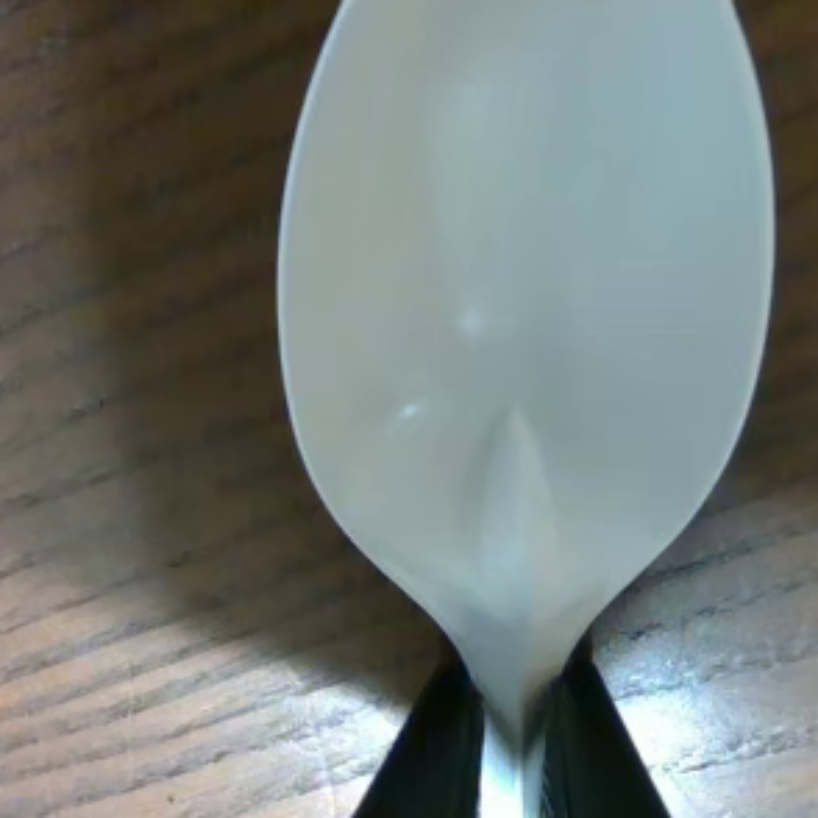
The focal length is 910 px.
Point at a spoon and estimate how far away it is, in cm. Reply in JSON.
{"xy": [530, 210], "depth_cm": 7.6}
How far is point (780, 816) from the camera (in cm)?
10.2
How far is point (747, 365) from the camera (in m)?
0.081
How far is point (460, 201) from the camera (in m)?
0.075
